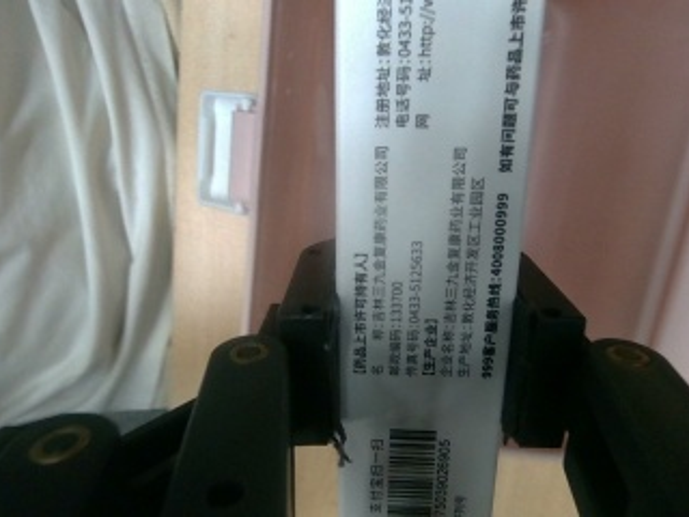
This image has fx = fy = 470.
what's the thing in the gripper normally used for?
packaging medicine
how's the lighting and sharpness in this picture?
dim and a bit soft
If I drew a straight line from the white latch at (227,151) to the surface at (532,380), how long would it be? Reply in plain English.
Somewhere around 246 mm.
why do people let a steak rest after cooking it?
resting helps the meat hold onto its juices when you slice it.
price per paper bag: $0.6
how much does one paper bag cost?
$0.6
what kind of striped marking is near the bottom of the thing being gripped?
there's a black and white barcode printed there.
